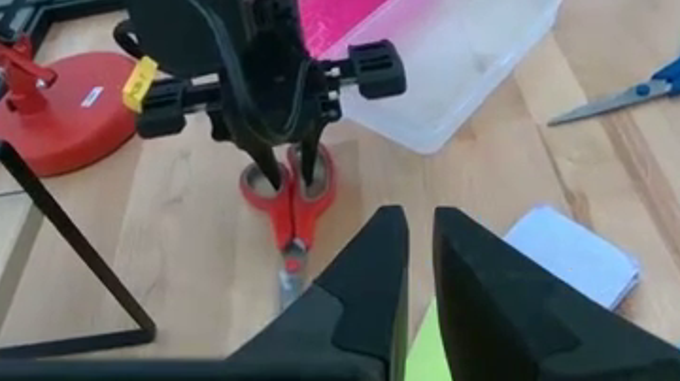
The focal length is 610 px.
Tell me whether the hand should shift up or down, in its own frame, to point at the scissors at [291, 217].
In the gripper frame, pointing straight at the scissors at [291, 217] requires the gripper to move down.

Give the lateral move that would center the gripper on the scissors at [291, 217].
2.5 inches left to line up with the scissors at [291, 217].

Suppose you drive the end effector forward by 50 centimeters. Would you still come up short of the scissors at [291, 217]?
no

